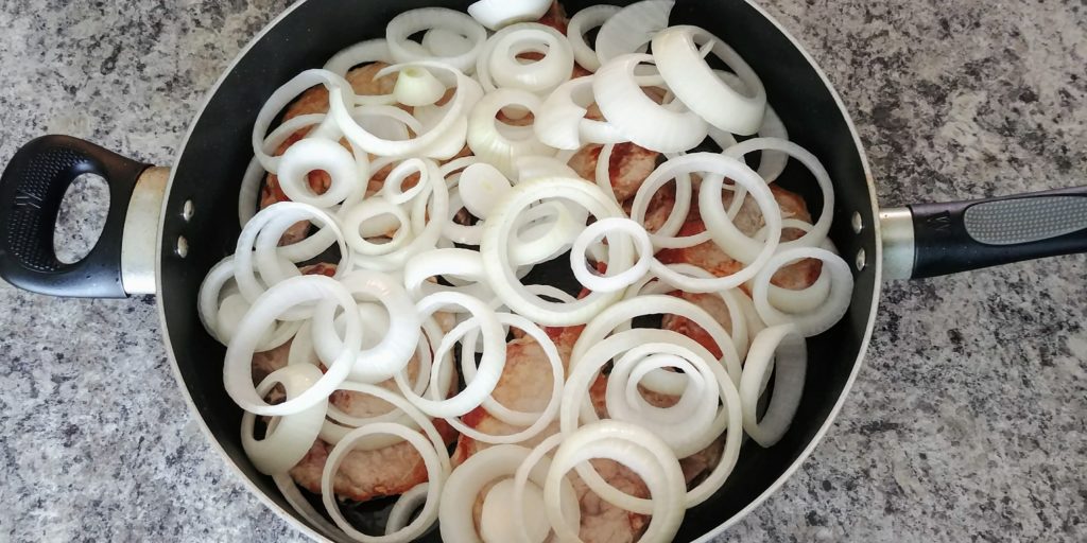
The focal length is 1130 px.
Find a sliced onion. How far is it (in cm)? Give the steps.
Location: (503, 260)
Opposite edges: (539, 322), (550, 178)
Apparent span = sqrt((550 - 539)**2 + (322 - 178)**2) = 144 px
Actual span ~ 5.8 cm
Distance from the camera = focal length * actual span / apparent span = 1130 * 5.8 / 144 = 45.5 cm
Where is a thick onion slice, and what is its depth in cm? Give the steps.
Location: (588, 414)
Opposite edges: (580, 364), (729, 470)
Apparent span = sqrt((729 - 580)**2 + (470 - 364)**2) = 183 px
Actual span ~ 7.1 cm
Distance from the camera = focal length * actual span / apparent span = 1130 * 7.1 / 183 = 43.8 cm
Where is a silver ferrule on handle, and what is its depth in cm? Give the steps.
Location: (142, 231)
Opposite edges: (133, 293), (152, 168)
Apparent span = sqrt((152 - 133)**2 + (293 - 168)**2) = 126 px
Actual span ~ 5.0 cm
Distance from the camera = focal length * actual span / apparent span = 1130 * 5.0 / 126 = 44.8 cm
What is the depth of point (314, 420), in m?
0.446
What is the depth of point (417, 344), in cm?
46.8
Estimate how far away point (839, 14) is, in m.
0.542
